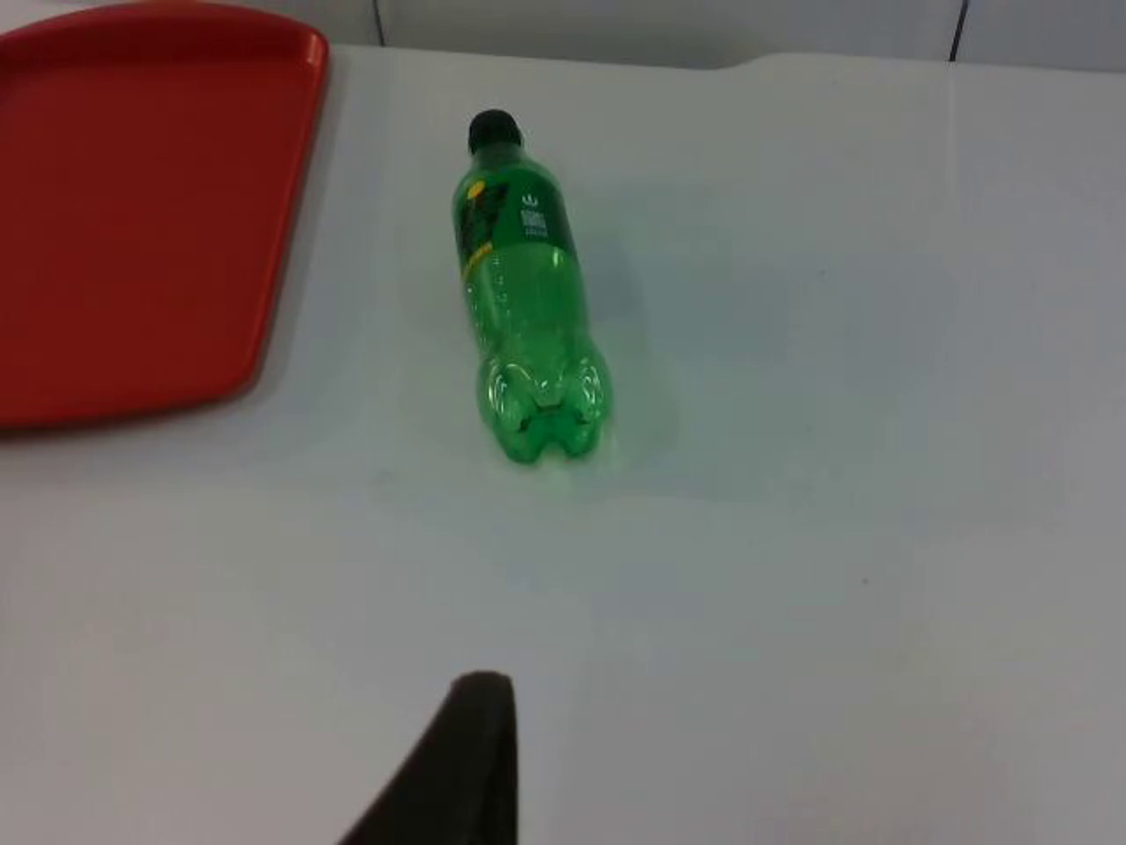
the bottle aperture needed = 5.8 centimetres
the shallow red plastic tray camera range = 69.6 centimetres
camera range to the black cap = 60.7 centimetres
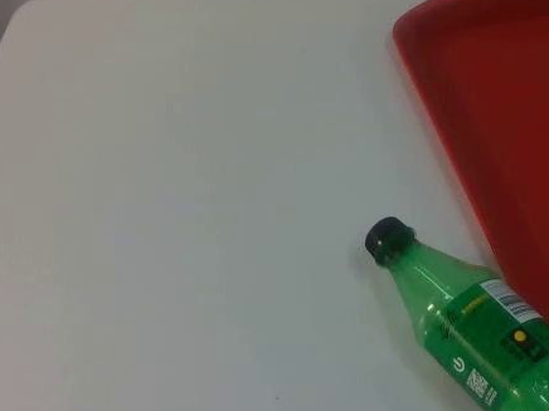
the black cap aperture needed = 2.7 centimetres
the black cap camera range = 47.2 centimetres
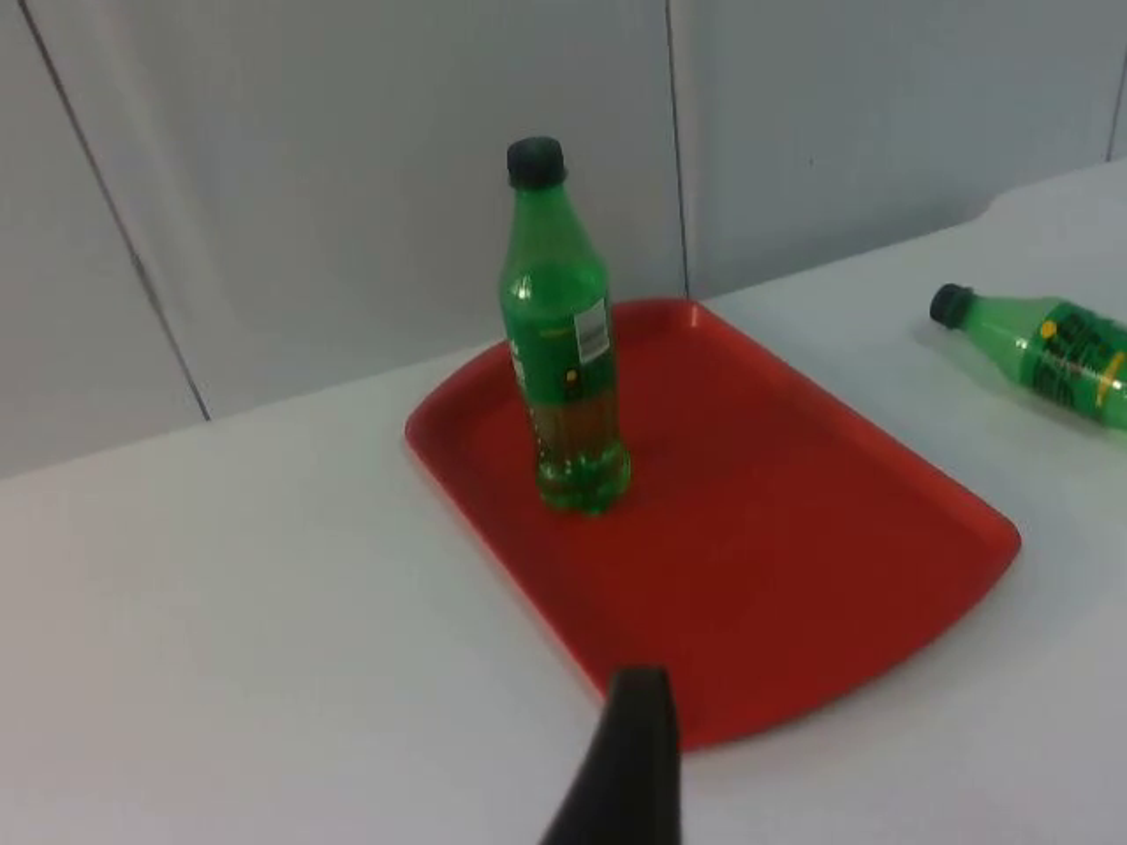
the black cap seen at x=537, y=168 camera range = 53.9 centimetres
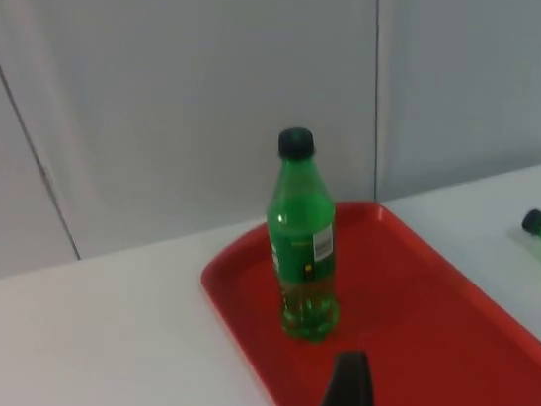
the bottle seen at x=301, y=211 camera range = 51.2 centimetres
